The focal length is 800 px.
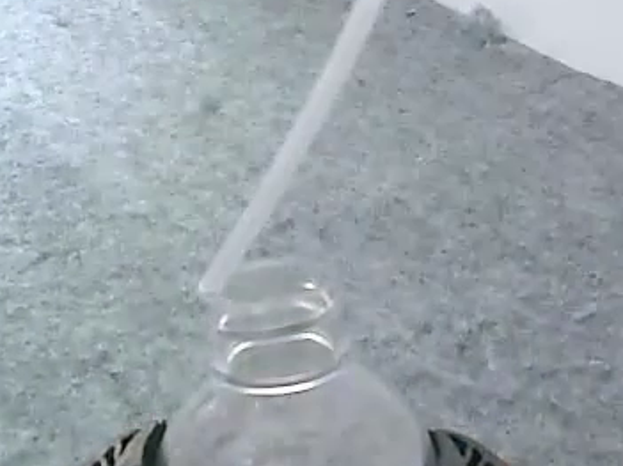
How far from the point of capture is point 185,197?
0.40 m

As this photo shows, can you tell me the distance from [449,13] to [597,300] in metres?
0.27

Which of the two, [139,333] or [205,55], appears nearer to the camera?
[139,333]

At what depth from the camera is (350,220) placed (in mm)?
401

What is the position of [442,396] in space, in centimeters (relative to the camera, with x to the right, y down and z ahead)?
(5.4, 6.7, 32.5)

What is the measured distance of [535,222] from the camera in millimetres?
405

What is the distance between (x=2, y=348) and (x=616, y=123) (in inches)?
13.77

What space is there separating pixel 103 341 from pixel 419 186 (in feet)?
0.61

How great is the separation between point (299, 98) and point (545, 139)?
14.1 cm

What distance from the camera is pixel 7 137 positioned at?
430 mm

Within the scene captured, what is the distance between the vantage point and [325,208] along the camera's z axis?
0.41 meters

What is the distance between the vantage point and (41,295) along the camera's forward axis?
0.34 meters

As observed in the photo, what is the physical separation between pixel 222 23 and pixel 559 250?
26.5cm

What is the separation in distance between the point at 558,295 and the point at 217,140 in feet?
0.63

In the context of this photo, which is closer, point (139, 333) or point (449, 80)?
point (139, 333)

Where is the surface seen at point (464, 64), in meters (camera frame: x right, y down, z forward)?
(0.095, -0.105, 0.513)

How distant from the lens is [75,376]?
0.31 metres

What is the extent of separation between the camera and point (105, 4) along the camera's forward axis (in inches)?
21.33

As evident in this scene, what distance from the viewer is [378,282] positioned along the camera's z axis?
0.37 m

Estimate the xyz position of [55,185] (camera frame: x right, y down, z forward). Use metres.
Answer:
(-0.126, -0.023, 0.399)
